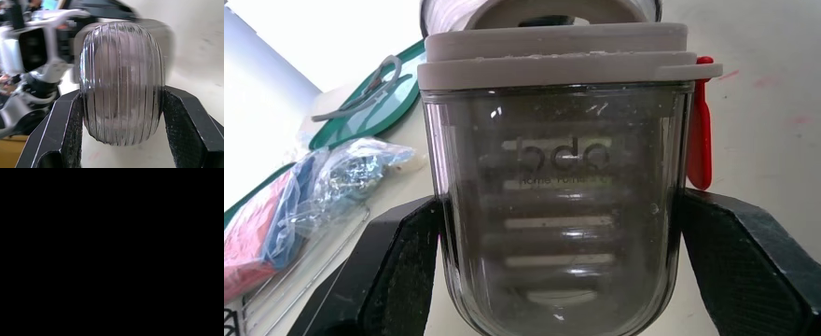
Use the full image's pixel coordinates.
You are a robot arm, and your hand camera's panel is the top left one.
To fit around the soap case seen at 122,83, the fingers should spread 41 mm.
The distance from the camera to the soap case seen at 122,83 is 84 mm.
